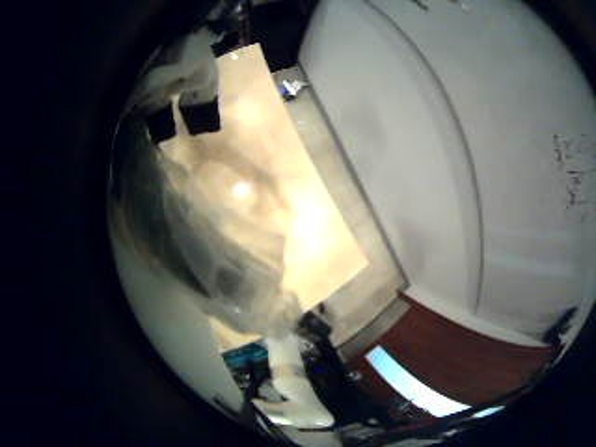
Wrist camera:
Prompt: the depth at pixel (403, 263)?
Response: 121cm, roughly.

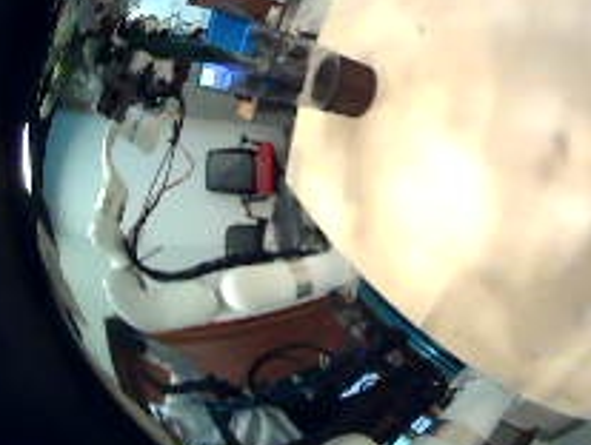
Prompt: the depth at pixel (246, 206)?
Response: 188cm, roughly.

